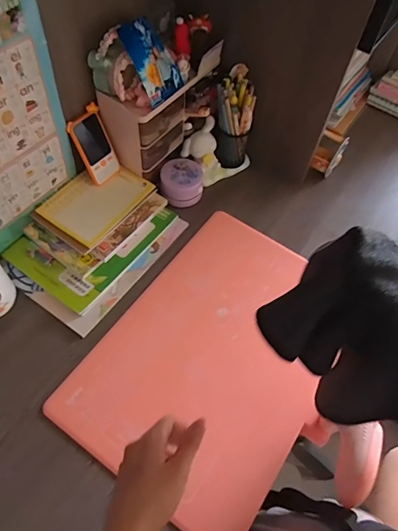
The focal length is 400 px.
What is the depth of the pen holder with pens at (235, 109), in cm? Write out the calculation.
Edges: (238, 63), (232, 169)
Real size: about 20.1 cm
Size in pixels = sqrt((238 - 232)^2 + (169 - 63)^2) = 106 px
Distance = focal length * real size / size in pixels = 400 * 20.1 / 106 = 75.8 cm
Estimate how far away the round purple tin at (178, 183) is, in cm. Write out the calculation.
Edges: (181, 158), (181, 208)
Real size: about 9.8 cm
Size in pixels = 208 - 158 = 50 px
Distance = focal length * real size / size in pixels = 400 * 9.8 / 50 = 78.4 cm
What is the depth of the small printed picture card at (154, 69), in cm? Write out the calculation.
Edges: (134, 21), (169, 97)
Real size: about 13.4 cm
Size in pixels = sqrt((169 - 134)^2 + (97 - 21)^2) = 84 px
Distance = focal length * real size / size in pixels = 400 * 13.4 / 84 = 63.8 cm
